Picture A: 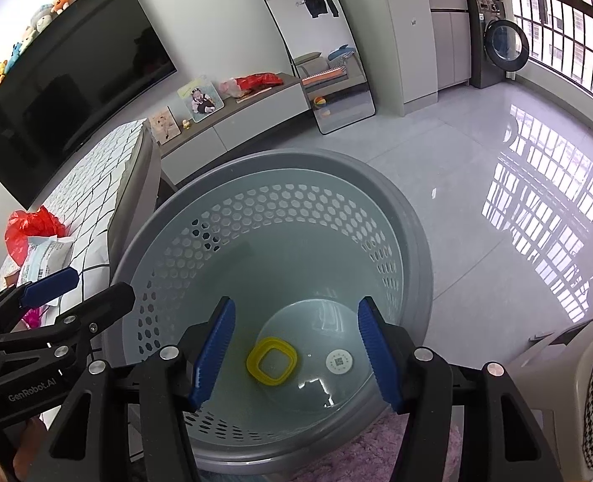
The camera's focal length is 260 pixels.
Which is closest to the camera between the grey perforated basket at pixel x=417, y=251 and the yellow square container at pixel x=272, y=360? The grey perforated basket, it seems.
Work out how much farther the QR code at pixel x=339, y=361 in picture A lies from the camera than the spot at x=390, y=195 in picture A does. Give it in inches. Depth difference is 6.7 inches.
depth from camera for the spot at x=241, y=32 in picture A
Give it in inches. Around 41.9 inches.
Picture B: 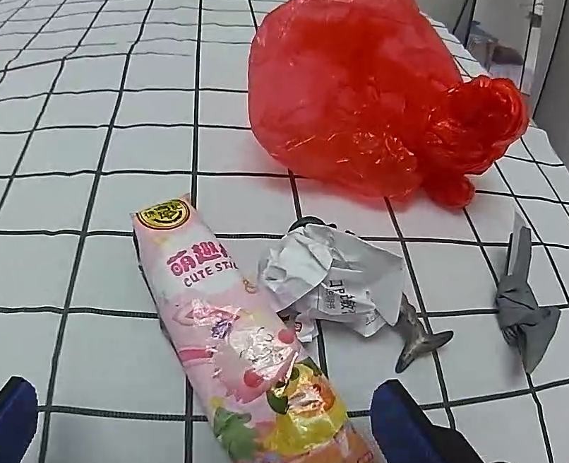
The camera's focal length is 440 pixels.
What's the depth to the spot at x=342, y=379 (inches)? Looks like 5.7 inches.
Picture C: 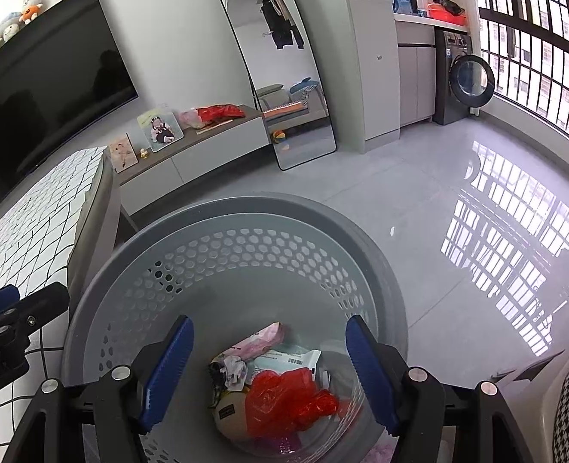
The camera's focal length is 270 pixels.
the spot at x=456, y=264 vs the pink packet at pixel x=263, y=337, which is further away The spot at x=456, y=264 lies farther out.
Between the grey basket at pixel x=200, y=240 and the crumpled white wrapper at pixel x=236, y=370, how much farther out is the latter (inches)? By about 2.3 inches.
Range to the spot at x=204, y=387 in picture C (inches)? Its depth is about 13.0 inches.
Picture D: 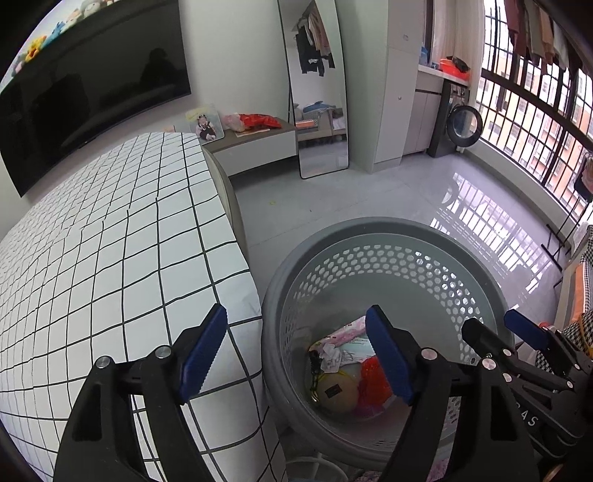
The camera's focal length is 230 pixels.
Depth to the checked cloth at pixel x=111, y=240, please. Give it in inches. About 8.2 inches.
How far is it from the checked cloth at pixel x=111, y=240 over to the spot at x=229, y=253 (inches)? Around 6.6 inches.
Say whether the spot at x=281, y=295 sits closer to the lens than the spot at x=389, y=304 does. yes
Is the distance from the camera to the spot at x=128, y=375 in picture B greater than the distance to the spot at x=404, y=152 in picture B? no
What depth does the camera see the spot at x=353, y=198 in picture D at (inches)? Depth: 54.9 inches.
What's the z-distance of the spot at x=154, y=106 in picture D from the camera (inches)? 35.7 inches.
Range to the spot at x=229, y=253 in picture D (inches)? The spot at x=229, y=253 in picture D sits about 7.4 inches away.
